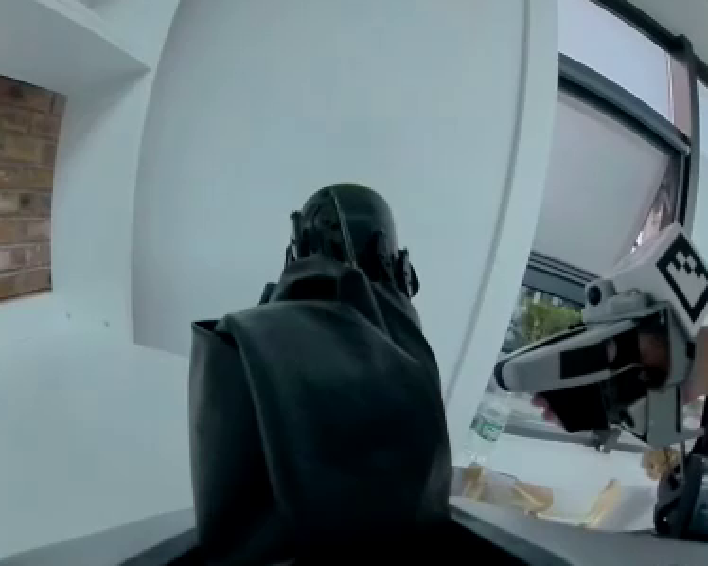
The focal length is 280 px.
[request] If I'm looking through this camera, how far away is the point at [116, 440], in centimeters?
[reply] Roughly 21.7cm.
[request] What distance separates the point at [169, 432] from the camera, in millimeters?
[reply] Its depth is about 254mm.
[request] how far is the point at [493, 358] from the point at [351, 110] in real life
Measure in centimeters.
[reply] Straight line: 76.5cm.
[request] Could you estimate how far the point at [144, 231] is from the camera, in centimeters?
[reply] That's 75.8cm.
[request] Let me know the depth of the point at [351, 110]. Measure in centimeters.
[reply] 72.0cm.
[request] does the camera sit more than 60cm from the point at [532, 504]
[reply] no
